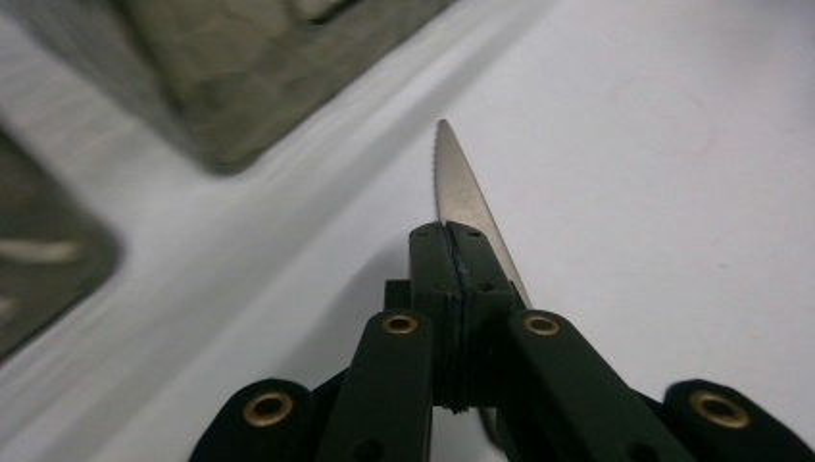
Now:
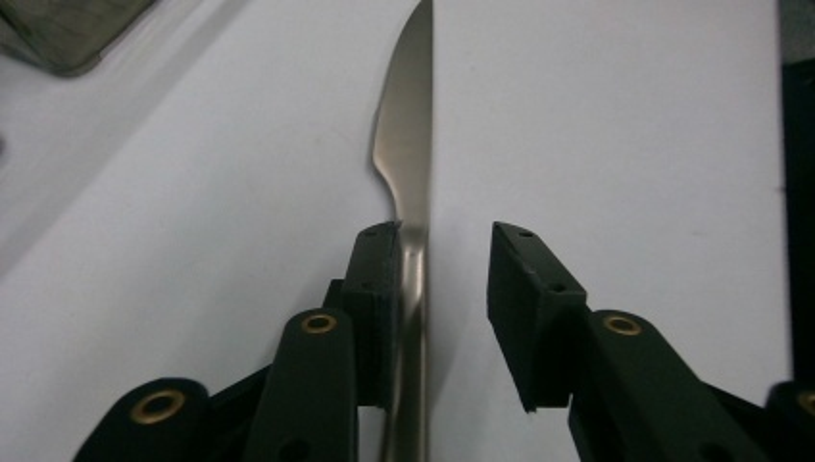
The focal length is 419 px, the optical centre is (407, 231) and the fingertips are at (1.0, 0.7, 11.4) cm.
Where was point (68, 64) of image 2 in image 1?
[227, 159]
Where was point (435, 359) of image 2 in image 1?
out of view
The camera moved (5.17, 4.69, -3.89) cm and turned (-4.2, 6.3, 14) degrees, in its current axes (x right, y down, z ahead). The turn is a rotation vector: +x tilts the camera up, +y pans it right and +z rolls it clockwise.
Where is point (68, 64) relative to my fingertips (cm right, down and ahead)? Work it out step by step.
Same point in image 1: (227, 159)
Lens distortion: small
Corrected for the turn = (227, 159) rotated by (4.2, -6.3, -14) degrees = (150, 177)
Disparity in y = 177 - 64 = 113 px
Pixels from centre = 177 - 231 = -54 px
Depth = (focal length * move down - pixels from centre * move ahead) / disparity = (419 * 4.69 - (-54) * (-3.89)) / 113 = (1965.11 - 210.06) / 113 = 1755.05 / 113 = 15.5 cm
Right of the camera ≈ -12.7 cm
Down from the camera ≈ -6.3 cm
From the fingertips = (right, down, depth) - fingertips = (-12.7, -6.3, 15.5) - (1.0, 0.7, 11.4) = (-13.7, -7.0, 4.1) cm
Between the fingers? no
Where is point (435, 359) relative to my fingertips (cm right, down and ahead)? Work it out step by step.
Same point in image 1: out of view, so can't triangulate
Depth by eye ≈ 12.4 cm
Right of the camera = (x - centre x) * depth / focal length = (435 - 407) * 12.4 / 419 = 0.8 cm
Down from the camera = (y - centre y) * depth / focal length = (359 - 231) * 12.4 / 419 = 3.8 cm
From the fingertips = (right, down, depth) - fingertips = (0.8, 3.8, 12.4) - (1.0, 0.7, 11.4) = (-0.2, 3.1, 1.0) cm
Between the fingers? no
